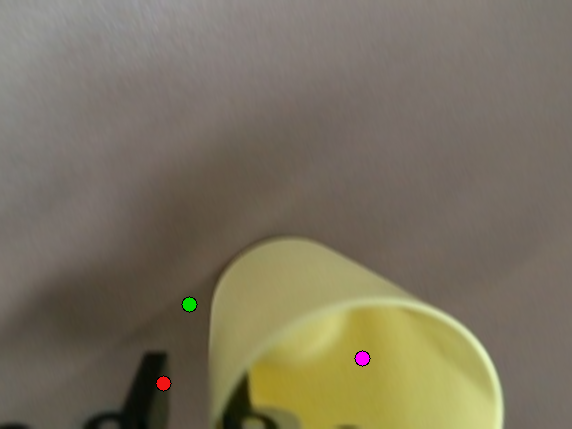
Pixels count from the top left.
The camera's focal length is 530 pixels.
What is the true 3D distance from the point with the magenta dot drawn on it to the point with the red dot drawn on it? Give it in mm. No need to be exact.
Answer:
83 millimeters
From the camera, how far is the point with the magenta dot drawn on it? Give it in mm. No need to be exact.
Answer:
206 millimeters
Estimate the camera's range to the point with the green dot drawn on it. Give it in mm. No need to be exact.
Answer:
199 millimeters
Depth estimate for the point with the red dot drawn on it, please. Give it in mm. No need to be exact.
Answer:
152 millimeters
